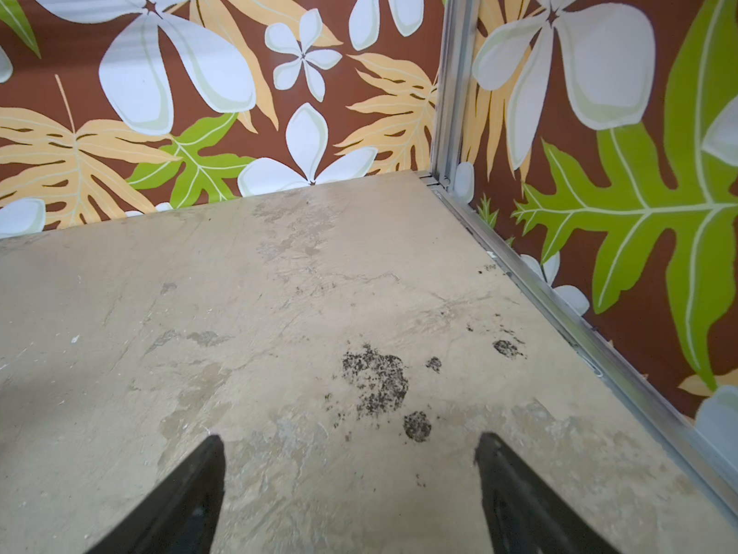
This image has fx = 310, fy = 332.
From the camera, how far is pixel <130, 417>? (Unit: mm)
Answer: 214 mm
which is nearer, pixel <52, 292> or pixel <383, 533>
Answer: pixel <383, 533>
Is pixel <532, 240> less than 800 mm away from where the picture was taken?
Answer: yes
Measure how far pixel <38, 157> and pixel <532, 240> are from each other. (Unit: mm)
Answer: 654 mm
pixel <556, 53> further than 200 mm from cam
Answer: yes
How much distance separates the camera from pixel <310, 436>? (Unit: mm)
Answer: 205 mm
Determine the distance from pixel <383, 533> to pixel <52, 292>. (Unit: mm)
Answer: 397 mm
